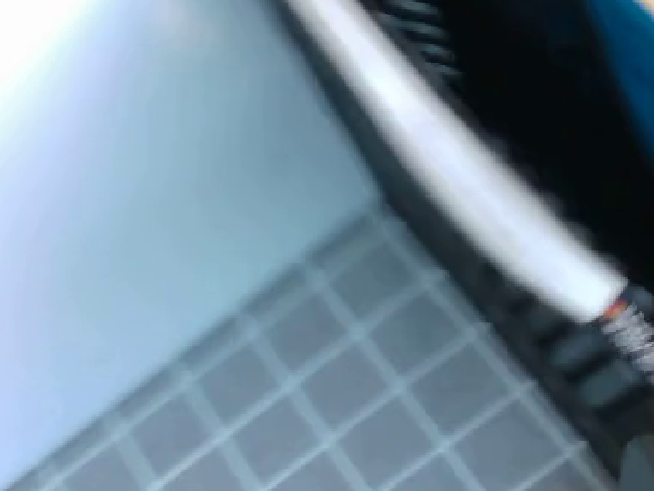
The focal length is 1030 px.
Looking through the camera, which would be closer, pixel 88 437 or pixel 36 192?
pixel 36 192

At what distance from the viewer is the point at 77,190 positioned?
1.599 ft

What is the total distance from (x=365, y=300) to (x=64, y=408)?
0.630ft

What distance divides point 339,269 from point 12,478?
0.241 metres

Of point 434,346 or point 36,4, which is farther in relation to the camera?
point 434,346

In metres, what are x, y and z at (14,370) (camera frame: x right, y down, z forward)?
(-0.170, 0.068, 0.561)

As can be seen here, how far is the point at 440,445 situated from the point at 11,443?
0.253 m

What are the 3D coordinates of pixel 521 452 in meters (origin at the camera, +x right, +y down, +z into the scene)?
(0.105, 0.112, 0.565)

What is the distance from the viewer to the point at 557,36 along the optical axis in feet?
1.350

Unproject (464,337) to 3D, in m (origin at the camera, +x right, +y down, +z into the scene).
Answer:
(0.080, 0.054, 0.603)

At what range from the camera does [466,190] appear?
326 mm

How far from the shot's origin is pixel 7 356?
549mm

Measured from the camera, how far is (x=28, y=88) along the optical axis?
0.426 m

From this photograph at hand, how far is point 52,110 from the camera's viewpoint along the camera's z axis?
1.451 feet

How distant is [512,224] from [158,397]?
37.0cm

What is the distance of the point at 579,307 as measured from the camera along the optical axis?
31.4 cm

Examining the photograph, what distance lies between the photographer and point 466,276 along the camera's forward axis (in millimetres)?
579

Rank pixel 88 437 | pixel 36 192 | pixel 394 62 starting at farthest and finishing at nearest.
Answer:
pixel 88 437 → pixel 36 192 → pixel 394 62

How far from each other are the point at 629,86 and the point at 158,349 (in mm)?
341

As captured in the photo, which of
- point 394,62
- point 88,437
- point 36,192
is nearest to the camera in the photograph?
point 394,62

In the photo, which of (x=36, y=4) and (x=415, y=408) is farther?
(x=415, y=408)

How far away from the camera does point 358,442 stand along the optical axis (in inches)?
23.34

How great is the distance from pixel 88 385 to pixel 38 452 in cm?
6.1
